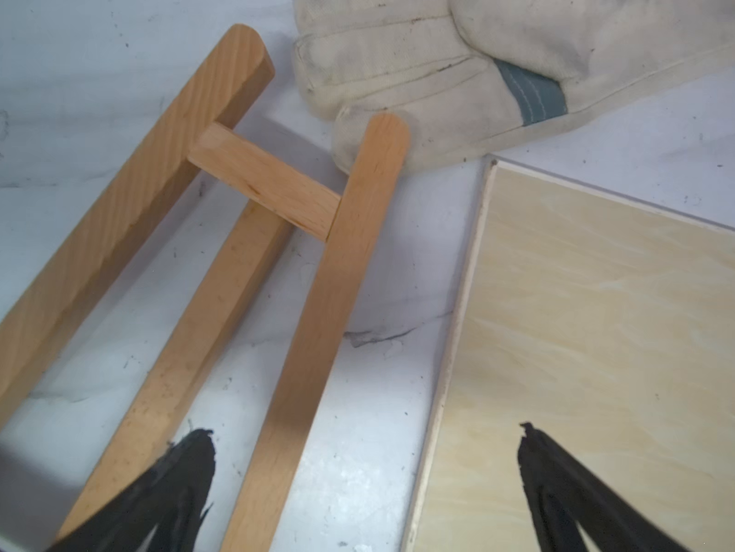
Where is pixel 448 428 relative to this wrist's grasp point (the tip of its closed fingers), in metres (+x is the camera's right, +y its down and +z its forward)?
(0.037, 0.020, 0.054)

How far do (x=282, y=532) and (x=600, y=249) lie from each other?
0.670 ft

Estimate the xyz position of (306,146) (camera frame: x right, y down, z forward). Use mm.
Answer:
(-31, -62, 158)

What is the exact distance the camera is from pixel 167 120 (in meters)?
0.129

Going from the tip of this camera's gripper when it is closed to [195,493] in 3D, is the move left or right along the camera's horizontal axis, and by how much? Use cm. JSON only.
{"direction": "left", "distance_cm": 4.8}

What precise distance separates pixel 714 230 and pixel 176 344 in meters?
0.273

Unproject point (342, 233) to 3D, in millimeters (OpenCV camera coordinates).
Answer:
(-10, -16, 126)

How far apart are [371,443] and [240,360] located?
2.88 inches

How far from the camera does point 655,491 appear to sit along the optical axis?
0.151 metres

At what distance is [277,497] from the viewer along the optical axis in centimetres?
12.6

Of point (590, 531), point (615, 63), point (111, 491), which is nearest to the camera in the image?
point (590, 531)

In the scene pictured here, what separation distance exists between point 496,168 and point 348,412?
13.8cm

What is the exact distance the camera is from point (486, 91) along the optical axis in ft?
0.490

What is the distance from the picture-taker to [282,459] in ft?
0.415

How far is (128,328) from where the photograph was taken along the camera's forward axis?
0.492 ft

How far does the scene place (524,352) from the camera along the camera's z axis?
15.3 cm

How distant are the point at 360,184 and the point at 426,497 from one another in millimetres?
139

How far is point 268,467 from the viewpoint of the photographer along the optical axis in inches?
4.97

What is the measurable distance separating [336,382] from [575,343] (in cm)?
12.1

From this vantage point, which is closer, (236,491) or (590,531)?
(590,531)

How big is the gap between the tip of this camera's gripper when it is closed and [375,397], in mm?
56

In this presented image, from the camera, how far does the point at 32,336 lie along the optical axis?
12.5 cm

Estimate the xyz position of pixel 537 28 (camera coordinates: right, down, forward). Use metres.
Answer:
(0.082, -0.112, 0.146)

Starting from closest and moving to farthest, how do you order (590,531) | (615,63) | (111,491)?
(590,531)
(111,491)
(615,63)

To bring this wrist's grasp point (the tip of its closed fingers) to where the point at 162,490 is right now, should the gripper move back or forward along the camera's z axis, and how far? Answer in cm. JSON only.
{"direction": "back", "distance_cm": 2.5}

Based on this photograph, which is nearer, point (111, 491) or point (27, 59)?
point (111, 491)

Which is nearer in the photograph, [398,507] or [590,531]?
[590,531]
